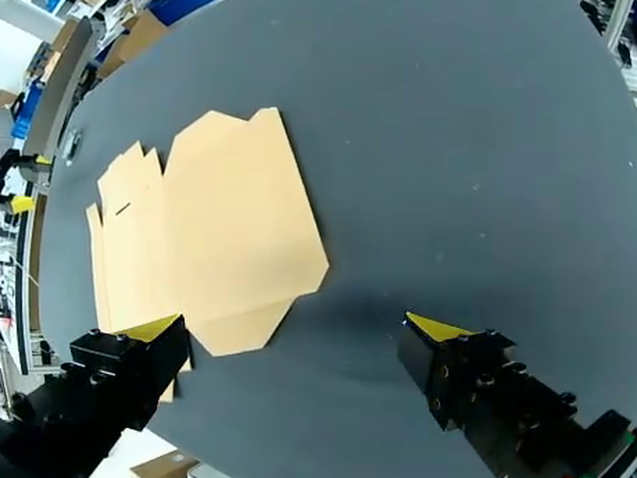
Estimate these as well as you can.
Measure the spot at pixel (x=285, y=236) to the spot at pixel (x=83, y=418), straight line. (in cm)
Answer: ~22 centimeters
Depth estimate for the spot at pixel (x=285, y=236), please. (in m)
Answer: ~0.26 meters
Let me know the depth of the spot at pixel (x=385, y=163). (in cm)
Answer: ~23 centimeters
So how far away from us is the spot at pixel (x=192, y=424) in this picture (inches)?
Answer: ~11 inches
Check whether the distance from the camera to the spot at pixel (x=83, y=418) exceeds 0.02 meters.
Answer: yep
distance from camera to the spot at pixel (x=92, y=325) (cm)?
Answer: ~37 centimeters
